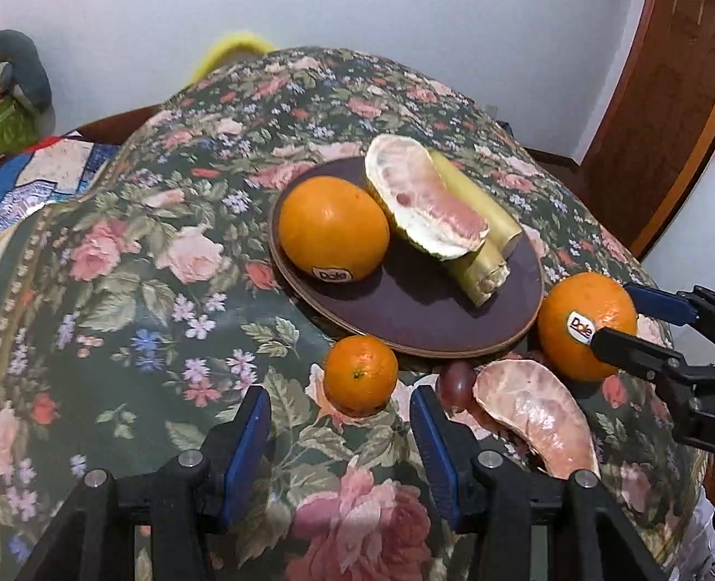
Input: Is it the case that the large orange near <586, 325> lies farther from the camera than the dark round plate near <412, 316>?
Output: no
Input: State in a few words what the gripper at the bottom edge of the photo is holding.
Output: nothing, its jaws are open
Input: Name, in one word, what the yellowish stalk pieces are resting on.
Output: plate
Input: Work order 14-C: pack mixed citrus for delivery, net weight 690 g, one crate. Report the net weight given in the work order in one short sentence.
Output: The net weight is 690 g.
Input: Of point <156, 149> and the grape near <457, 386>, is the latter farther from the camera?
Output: no
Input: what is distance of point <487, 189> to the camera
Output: 303 mm
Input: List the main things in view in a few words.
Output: oranges, citrus wedges, grape, yellowish stalks, plate, floral cloth, grippers
